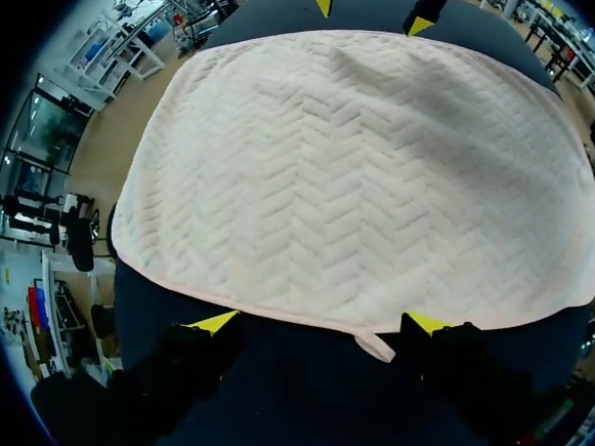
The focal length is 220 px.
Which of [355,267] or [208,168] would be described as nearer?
[355,267]

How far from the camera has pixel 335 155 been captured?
0.530 feet

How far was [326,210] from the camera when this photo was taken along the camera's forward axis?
6.14 inches

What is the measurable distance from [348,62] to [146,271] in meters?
0.307

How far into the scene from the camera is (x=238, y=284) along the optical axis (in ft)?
0.531

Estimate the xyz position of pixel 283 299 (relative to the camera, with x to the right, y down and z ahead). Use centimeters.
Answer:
(-1.1, 5.6, 15.1)

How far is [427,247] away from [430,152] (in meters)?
0.078

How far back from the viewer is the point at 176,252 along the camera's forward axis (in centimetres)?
18.4

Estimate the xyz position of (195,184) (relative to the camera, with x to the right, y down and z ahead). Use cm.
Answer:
(-9.9, -3.8, 19.1)

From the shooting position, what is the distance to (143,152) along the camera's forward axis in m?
0.225

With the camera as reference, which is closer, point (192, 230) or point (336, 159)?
point (336, 159)

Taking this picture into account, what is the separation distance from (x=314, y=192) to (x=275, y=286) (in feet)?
0.247

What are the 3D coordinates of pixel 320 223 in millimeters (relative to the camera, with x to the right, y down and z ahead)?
(16, 0, 155)

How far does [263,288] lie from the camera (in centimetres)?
15.6

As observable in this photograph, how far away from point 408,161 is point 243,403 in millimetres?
260

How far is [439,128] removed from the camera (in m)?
0.147

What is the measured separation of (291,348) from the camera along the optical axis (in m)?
0.149

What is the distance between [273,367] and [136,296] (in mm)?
183

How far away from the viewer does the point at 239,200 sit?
0.174m

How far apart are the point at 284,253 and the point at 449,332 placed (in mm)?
119
